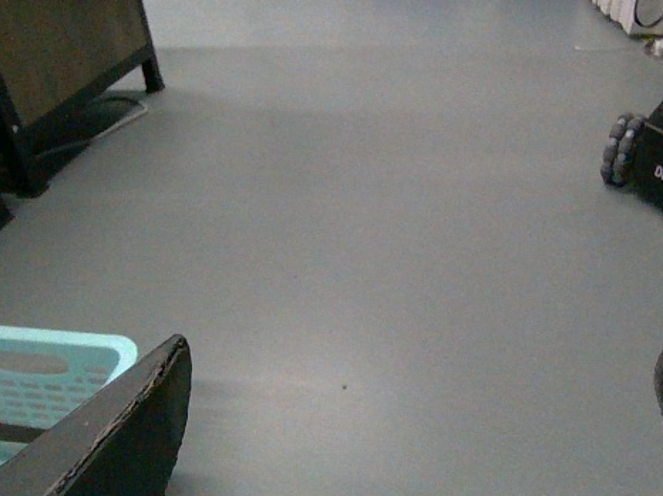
1. Give me the range from the camera to the surface at x=171, y=395. [centimetres]
Roughly 9.2 centimeters
2. Say which is more distant from the camera: the surface at x=49, y=435 or the surface at x=187, y=358.
The surface at x=187, y=358
3. The surface at x=145, y=471 or the surface at x=632, y=166: which one is nearer the camera?
The surface at x=145, y=471
4. the depth at the surface at x=133, y=383 (centimetres)?
Roughly 8.5 centimeters
5. What distance is the surface at x=150, y=422 from the camera at (centimetres)?
Roughly 8.5 centimeters
